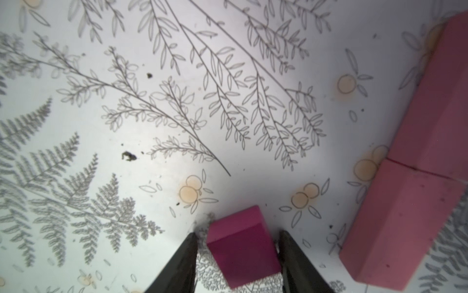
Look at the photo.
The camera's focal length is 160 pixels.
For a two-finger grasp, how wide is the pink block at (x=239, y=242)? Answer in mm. 30 millimetres
